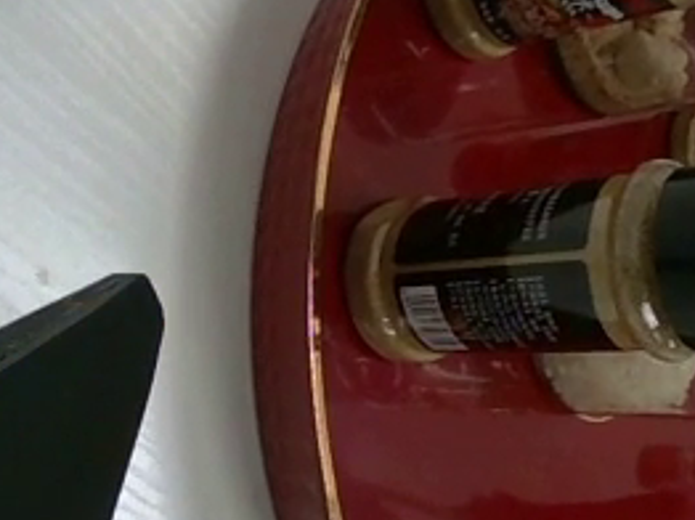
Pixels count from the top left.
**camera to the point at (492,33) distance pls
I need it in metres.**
The estimated depth of the point at (492,33) from the camera is 0.271 metres.

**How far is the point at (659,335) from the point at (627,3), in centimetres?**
The straight-line distance between the point at (659,335) and the point at (627,3) is 9.0 centimetres.

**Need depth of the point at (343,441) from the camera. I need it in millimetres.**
Along the camera's viewing axis, the point at (343,441) is 243 millimetres out.

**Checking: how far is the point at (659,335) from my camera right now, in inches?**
In camera coordinates, the point at (659,335) has a depth of 7.7 inches.

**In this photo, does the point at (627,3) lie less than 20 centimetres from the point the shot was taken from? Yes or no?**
no

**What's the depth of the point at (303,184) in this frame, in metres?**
Measured from the camera, the point at (303,184) is 0.214 metres away.

